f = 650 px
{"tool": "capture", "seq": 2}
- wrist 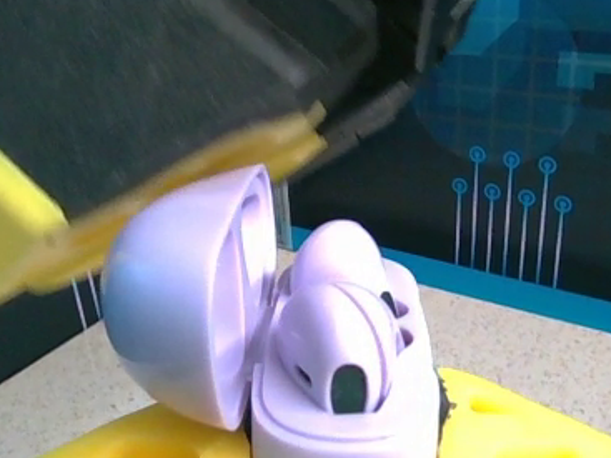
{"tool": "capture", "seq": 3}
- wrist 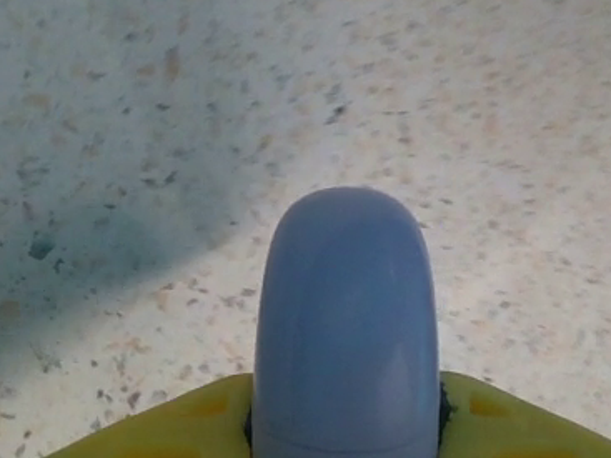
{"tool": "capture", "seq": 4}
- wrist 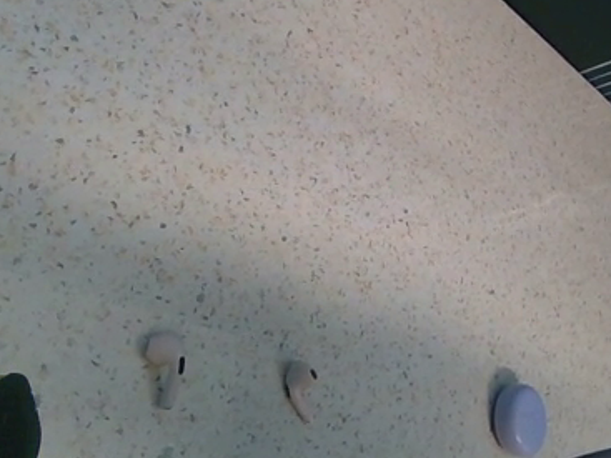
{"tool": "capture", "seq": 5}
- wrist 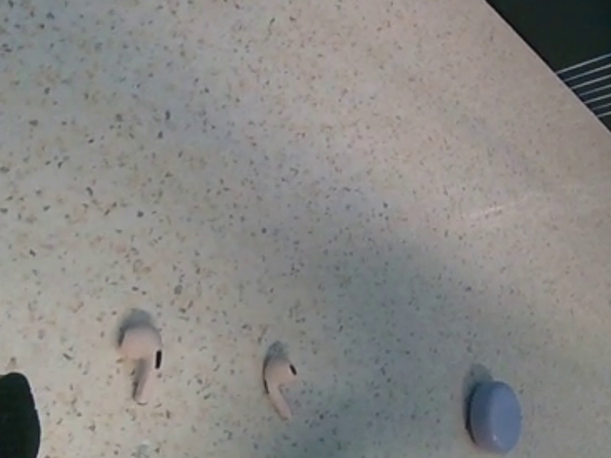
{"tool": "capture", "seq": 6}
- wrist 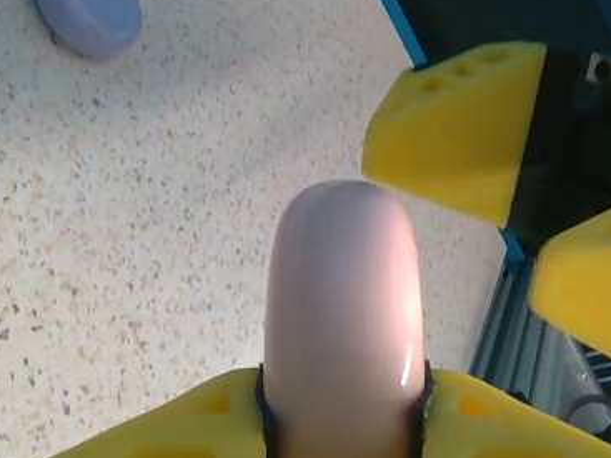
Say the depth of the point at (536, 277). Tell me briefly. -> About 11.4cm from the camera.
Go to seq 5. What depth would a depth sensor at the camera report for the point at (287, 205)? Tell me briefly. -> The point at (287, 205) sits about 36.5cm away.
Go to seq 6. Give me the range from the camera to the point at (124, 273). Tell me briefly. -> About 27.3cm.
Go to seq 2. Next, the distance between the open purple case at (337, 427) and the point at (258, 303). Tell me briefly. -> About 2.1cm, straight-line.
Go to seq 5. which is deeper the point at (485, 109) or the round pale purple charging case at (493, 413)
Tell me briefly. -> That's the point at (485, 109).
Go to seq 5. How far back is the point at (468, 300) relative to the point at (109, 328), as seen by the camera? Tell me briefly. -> 20.4cm.
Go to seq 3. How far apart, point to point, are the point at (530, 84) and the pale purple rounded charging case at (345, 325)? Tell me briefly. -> It's about 16.5cm.
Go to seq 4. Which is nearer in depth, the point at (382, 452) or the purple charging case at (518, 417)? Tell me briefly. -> The closer one is the point at (382, 452).
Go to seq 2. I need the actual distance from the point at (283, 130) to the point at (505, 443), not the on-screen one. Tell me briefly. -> Estimated: 4.5cm.
